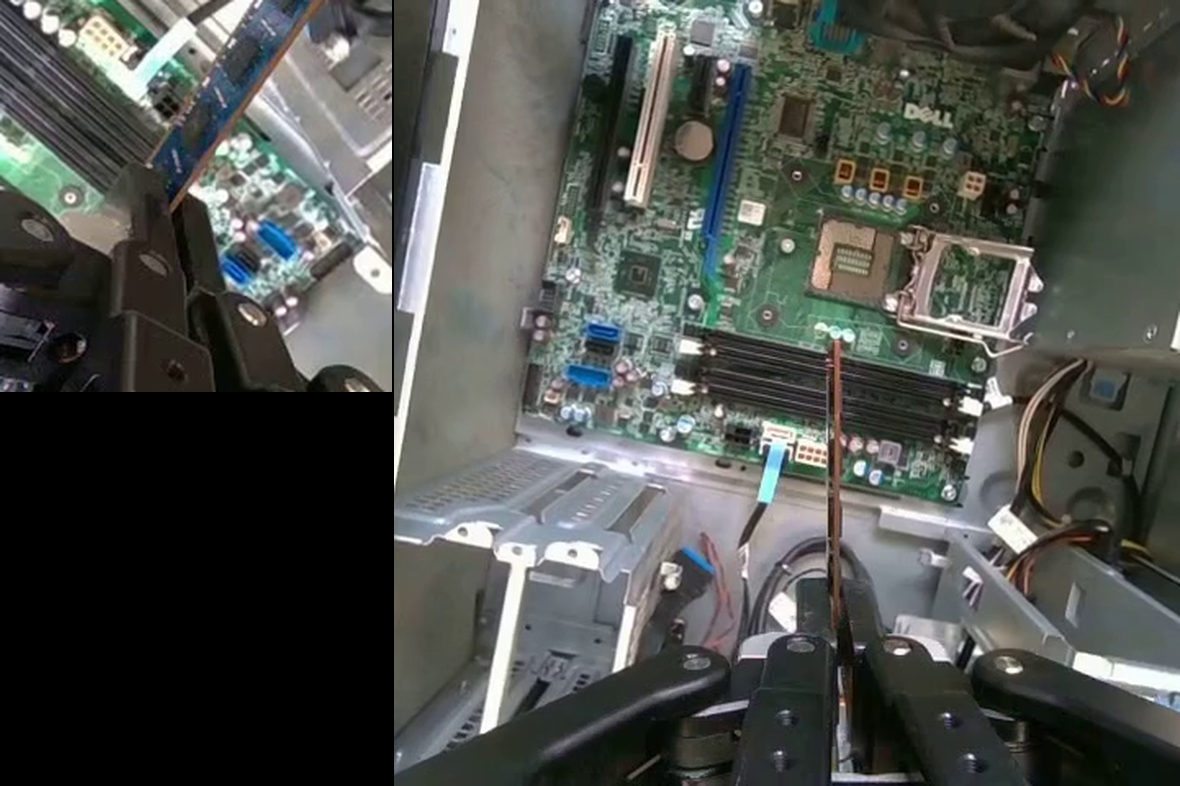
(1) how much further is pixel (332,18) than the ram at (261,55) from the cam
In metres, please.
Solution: 0.138 m.
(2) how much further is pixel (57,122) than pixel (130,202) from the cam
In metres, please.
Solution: 0.197 m.
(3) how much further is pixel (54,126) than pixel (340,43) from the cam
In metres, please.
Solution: 0.060 m.
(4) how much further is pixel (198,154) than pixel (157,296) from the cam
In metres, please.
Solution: 0.040 m.
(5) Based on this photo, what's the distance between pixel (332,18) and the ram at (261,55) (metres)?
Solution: 0.148 m.
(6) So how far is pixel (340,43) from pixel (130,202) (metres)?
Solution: 0.161 m.
